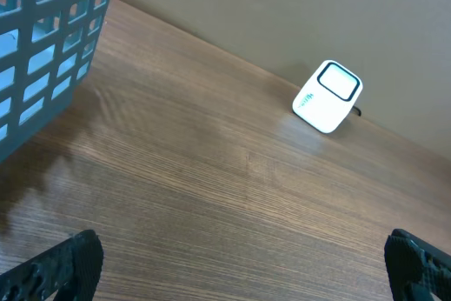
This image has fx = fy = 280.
Where do I need to move, side to side and up and down, to be pointing at the grey-blue plastic basket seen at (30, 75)?
13.1 cm left and 3.6 cm up, roughly.
Along the line the hand is pointing, how far ahead of the fingertips does the grey-blue plastic basket lie?
The grey-blue plastic basket: 10.1 cm.
